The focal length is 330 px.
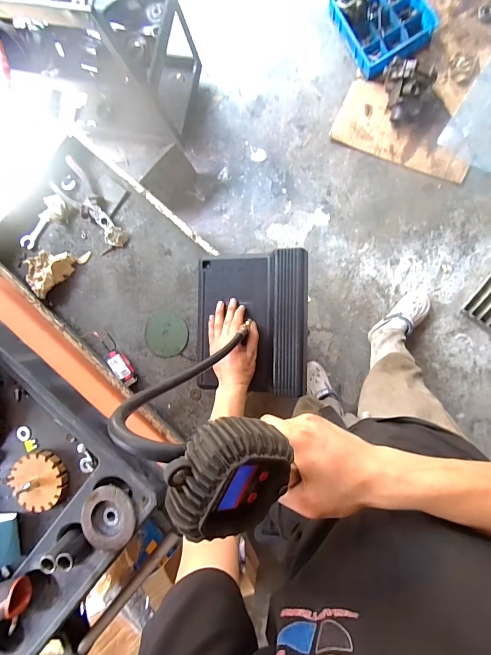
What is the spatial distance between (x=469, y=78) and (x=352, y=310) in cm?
84.6

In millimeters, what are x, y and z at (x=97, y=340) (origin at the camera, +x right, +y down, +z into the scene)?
(-312, 27, 702)

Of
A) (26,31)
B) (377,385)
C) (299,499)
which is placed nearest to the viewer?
(299,499)

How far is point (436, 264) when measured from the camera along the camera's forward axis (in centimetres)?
120.1

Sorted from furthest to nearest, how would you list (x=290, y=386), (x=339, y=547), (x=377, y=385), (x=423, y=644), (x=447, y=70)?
(x=447, y=70) > (x=377, y=385) > (x=290, y=386) > (x=339, y=547) > (x=423, y=644)

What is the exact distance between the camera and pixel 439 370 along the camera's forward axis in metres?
1.201

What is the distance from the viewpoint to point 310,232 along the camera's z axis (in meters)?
1.258

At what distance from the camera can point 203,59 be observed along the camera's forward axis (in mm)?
1216

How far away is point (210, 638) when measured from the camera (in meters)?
0.254

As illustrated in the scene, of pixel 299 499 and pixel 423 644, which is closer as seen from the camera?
pixel 423 644

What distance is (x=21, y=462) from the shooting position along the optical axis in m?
0.516

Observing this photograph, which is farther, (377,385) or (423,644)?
(377,385)

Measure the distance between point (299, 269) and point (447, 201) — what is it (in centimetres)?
93.5

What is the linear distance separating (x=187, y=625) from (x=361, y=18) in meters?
1.576

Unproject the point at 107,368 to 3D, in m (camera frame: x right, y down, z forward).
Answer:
(-0.272, 0.081, 0.658)

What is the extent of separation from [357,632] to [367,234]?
121.6cm

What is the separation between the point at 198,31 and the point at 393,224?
3.236 ft

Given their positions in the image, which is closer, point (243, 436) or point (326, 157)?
point (243, 436)

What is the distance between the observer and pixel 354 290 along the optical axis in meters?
1.251

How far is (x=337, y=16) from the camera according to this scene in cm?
112.6

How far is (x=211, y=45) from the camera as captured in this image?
47.93 inches

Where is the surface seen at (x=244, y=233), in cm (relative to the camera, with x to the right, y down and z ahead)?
(-0.4, -36.3, 129.1)

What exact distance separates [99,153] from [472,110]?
1314 millimetres
